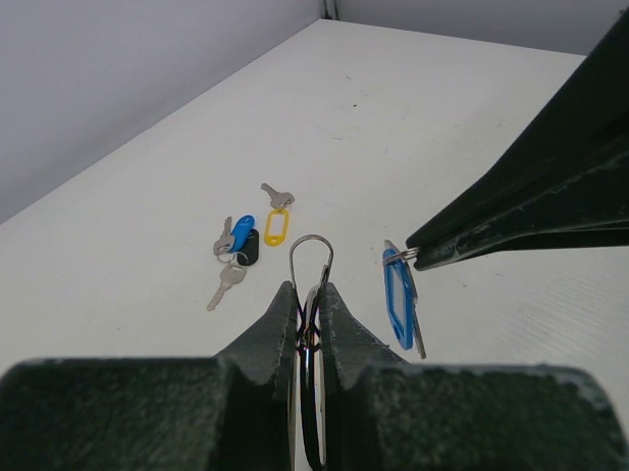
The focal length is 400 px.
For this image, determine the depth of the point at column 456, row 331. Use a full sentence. From where the picture was taken, the point at column 456, row 331 is about 11.9 in away.
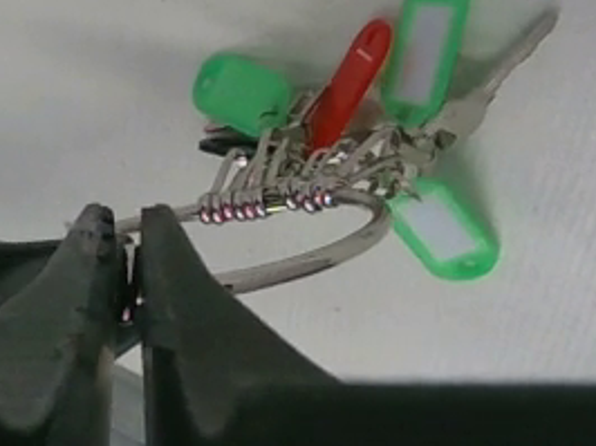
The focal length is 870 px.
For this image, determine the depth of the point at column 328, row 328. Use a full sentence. From where the picture was taken, the point at column 328, row 328 is about 13.1 in away.
